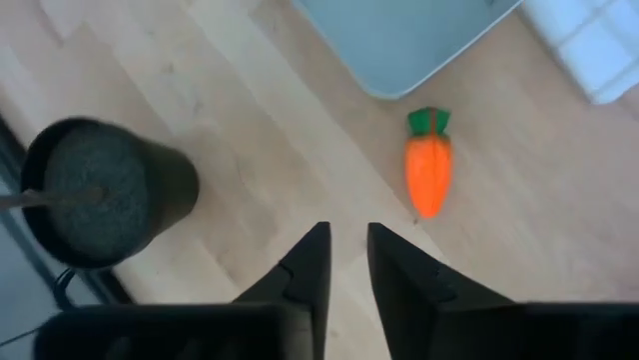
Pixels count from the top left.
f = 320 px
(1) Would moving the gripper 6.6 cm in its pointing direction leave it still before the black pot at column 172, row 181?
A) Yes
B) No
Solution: A
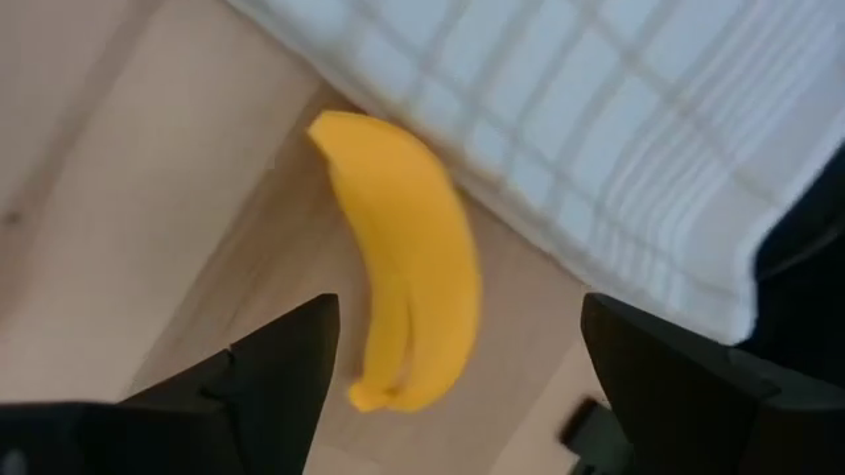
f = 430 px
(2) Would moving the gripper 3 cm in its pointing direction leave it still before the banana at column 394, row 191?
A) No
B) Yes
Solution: A
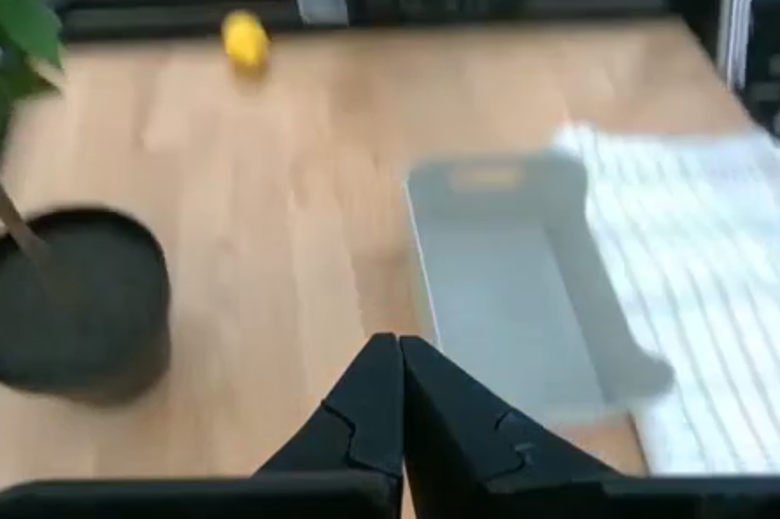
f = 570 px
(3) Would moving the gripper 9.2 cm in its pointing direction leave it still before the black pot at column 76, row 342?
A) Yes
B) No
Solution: A
